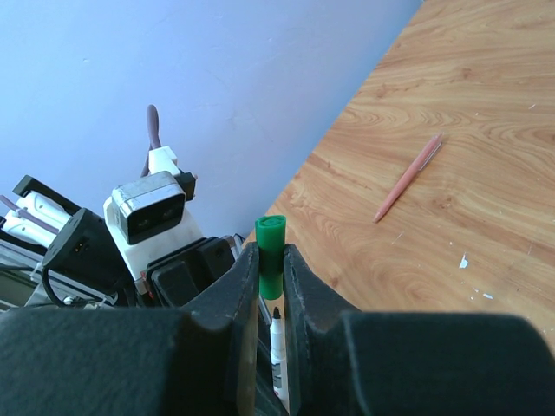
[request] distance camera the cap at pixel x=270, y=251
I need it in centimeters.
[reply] 13.6 centimeters, roughly.
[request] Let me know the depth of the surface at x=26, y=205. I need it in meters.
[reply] 0.438 meters or so.
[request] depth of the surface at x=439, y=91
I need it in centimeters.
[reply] 50.8 centimeters from the camera.
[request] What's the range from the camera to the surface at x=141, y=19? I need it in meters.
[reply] Looks like 0.647 meters.
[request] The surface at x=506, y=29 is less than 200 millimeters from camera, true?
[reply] no
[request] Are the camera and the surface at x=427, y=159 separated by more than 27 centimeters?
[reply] yes
